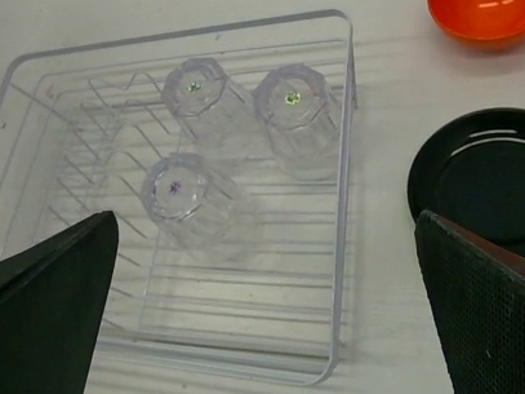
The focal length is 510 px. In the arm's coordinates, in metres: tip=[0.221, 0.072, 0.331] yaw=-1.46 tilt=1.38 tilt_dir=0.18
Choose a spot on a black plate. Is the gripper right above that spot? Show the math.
Black plate: at (510, 175)
Where the gripper would land: (404, 343)
Error right in the image ≈ 0.107 m
Error up in the image ≈ 0.129 m
Image right, in the arm's axes = (cos(yaw), sin(yaw)) = (cos(-1.46), sin(-1.46)) = (0.111, -0.994)
Image up, in the arm's axes = (-sin(yaw), cos(yaw)) = (0.994, 0.111)
Move = error right × image right + error up × image up = 0.107 × (0.111, -0.994) + 0.129 × (0.994, 0.111) = (0.140, -0.092) m
Target = tip + move = (0.221, 0.072) + (0.140, -0.092) = (0.361, -0.020) m
Length of the move = √(0.140² + (-0.092)²) = 0.168 m
Lined up (within 0.02 m)? 0.168 ≥ 0.02, so no
